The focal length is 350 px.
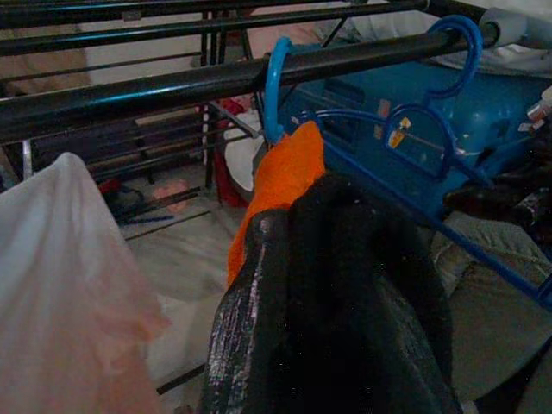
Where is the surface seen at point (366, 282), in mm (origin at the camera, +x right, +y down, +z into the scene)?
(16, 14, 64)

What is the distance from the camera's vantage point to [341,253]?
7.0 cm

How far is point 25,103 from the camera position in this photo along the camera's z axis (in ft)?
0.452

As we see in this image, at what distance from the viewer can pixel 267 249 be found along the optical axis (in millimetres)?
78

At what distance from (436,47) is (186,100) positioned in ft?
0.650

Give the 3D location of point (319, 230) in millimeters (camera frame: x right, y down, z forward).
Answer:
(9, 5, 78)

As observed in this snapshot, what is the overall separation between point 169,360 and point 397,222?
3.087 ft

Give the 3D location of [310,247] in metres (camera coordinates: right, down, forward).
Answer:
(0.006, 0.008, 0.073)

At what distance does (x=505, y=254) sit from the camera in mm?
525

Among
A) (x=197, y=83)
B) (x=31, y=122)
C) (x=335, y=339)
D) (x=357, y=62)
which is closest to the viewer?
(x=335, y=339)

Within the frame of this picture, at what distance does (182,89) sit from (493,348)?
27.50 inches

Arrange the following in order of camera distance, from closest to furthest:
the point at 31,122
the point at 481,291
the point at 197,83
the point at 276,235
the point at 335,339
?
the point at 335,339, the point at 276,235, the point at 31,122, the point at 197,83, the point at 481,291

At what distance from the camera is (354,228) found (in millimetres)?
76

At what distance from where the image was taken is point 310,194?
0.285 ft

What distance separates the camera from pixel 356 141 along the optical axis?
0.735m

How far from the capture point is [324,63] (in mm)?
208

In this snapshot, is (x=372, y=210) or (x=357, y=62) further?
(x=357, y=62)

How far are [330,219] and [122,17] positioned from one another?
333 mm

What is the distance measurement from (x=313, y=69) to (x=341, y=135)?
0.580m

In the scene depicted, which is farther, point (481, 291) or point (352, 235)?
point (481, 291)

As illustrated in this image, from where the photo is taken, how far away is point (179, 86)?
0.167 meters

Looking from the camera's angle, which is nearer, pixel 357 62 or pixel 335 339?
pixel 335 339

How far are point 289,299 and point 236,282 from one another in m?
0.015
